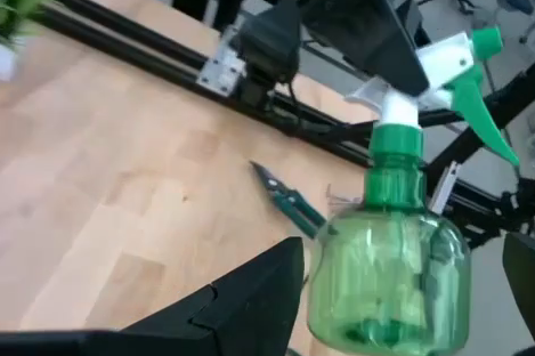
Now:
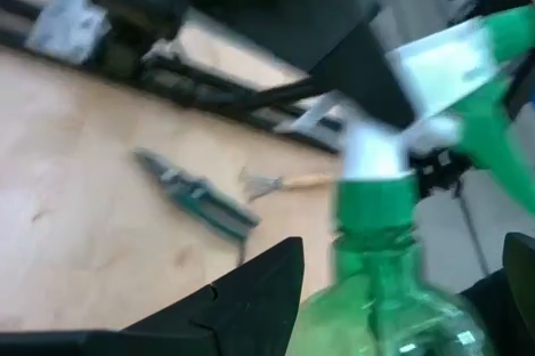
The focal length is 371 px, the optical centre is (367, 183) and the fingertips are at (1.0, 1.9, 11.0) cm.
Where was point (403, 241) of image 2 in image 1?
[412, 167]
